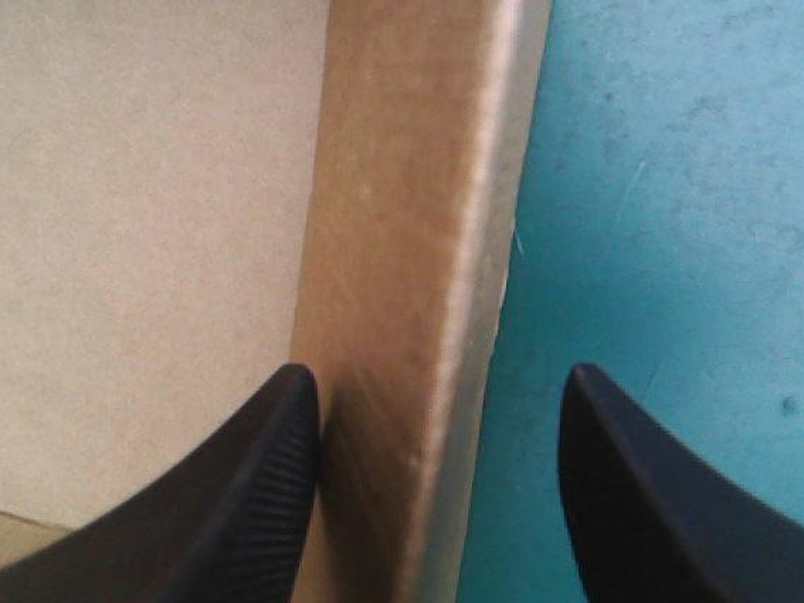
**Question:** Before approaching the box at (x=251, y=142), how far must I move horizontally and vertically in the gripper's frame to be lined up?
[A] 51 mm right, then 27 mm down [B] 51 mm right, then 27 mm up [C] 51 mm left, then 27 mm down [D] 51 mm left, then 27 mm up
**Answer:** D

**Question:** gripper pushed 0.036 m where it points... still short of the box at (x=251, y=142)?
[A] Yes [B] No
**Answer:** A

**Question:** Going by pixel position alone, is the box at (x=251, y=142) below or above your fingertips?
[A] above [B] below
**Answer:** A

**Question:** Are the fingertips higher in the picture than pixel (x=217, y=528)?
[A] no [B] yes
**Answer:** B

